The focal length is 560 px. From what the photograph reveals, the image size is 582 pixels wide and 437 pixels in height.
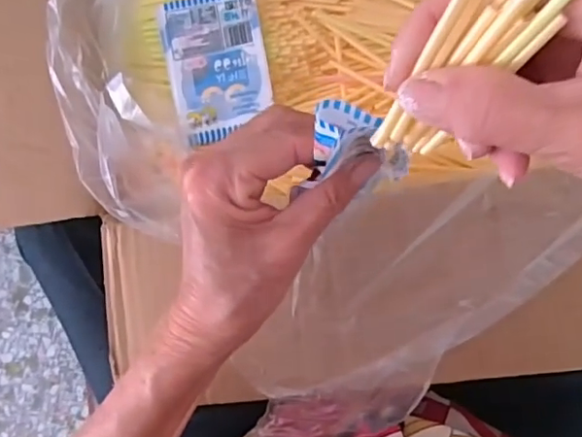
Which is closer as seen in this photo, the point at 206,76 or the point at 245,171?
the point at 245,171

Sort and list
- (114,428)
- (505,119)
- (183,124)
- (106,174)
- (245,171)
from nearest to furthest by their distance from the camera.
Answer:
(505,119) → (245,171) → (114,428) → (106,174) → (183,124)

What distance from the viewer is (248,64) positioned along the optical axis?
40.9 cm

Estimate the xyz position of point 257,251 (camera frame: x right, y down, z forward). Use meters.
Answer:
(-0.015, 0.015, 0.250)

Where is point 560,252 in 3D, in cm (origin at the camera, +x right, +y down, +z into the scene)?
(15.8, 2.0, 34.2)

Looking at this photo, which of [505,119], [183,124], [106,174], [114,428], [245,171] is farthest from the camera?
[183,124]

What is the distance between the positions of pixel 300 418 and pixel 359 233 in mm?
122

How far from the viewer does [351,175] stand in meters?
0.260

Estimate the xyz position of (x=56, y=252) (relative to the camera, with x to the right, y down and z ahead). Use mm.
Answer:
(-227, 33, 527)

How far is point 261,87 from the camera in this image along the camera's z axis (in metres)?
0.407

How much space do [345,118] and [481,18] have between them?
6.6cm

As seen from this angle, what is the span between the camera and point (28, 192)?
0.383 meters

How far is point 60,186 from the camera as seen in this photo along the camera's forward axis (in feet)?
1.245

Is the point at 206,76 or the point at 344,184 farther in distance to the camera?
the point at 206,76

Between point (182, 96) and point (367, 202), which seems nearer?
point (367, 202)

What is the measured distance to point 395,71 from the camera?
18.6 centimetres

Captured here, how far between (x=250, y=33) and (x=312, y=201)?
8.05 inches

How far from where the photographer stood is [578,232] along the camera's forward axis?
1.110ft

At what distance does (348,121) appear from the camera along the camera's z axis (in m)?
0.225

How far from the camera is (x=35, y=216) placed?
15.06 inches

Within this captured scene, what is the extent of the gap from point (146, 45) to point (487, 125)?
1.016 feet

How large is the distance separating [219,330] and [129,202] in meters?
0.137

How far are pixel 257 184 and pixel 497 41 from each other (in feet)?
0.360
